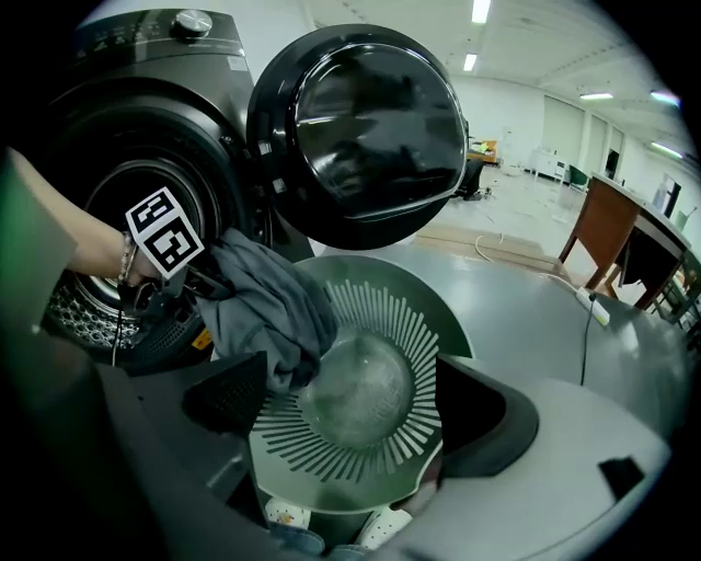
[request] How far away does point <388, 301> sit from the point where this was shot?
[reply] approximately 0.311 m
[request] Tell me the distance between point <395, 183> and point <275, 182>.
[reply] approximately 0.207 m
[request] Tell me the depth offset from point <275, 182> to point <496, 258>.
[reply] approximately 0.469 m
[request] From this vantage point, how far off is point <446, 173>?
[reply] approximately 0.273 m
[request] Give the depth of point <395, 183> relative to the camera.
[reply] approximately 0.262 m
